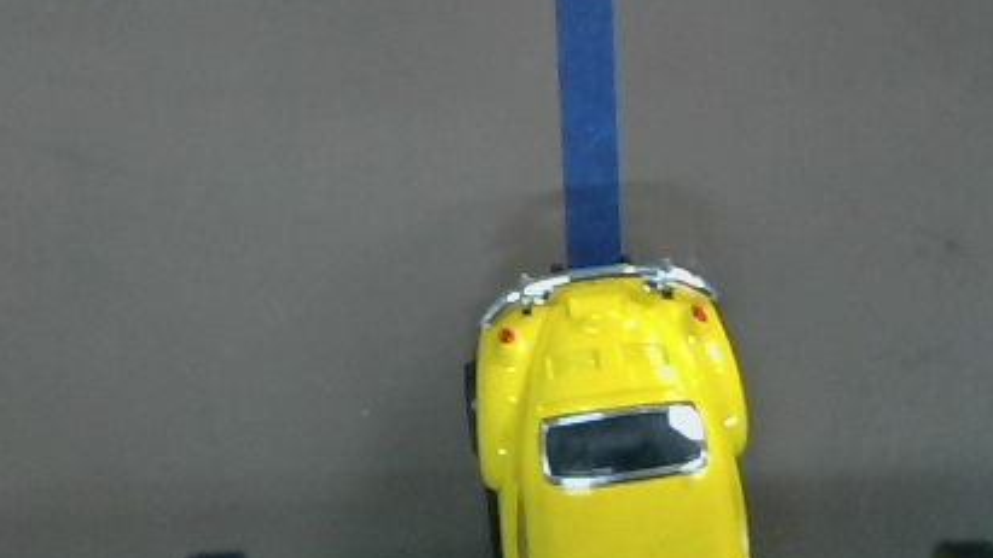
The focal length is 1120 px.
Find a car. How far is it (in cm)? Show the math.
Position in the image: (605, 382)
Opposite edges: (491, 519), (742, 501)
Size in the image = √((742 - 491)² + (519 - 501)²) = 252 px
True size ≈ 4.2 cm
Distance from the camera = focal length · true size / size in the image = 1120 · 4.2 / 252 = 18.7 cm
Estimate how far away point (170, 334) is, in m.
0.204
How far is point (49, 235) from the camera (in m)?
0.200
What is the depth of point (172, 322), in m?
0.204
